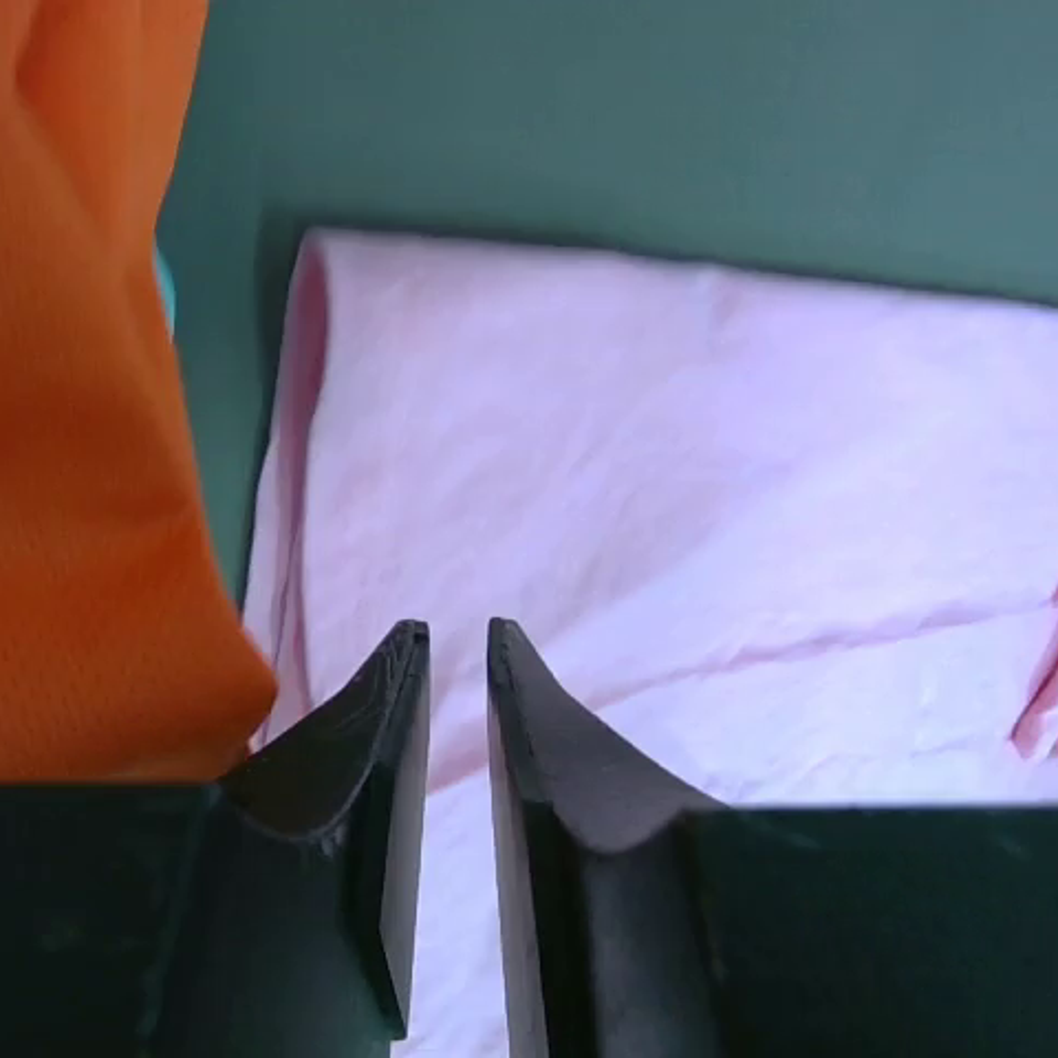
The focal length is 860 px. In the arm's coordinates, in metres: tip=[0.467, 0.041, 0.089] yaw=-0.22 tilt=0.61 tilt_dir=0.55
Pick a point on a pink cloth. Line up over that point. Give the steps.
Pink cloth: at (814, 530)
Going straight down, the gripper lands at: (332, 502)
Gap right in the picture: about 0.168 m
Gap up in the picture: about -0.046 m
Picture right, in the arm's axes = (cos(yaw), sin(yaw)) = (cos(-0.22), sin(-0.22)) = (0.976, -0.218)
Picture up, in the arm's axes = (-sin(yaw), cos(yaw)) = (0.218, 0.976)
Move = gap right * picture right + gap up * picture up = 0.168 * (0.976, -0.218) + (-0.046) * (0.218, 0.976) = (0.154, -0.082) m
New position = tip + move = (0.467, 0.041) + (0.154, -0.082) = (0.621, -0.041) m
Length of the move = sqrt(0.154^2 + (-0.082)^2) = 0.174 m
Lined up before moving (within 0.02 m)? 0.174 >= 0.02, so no
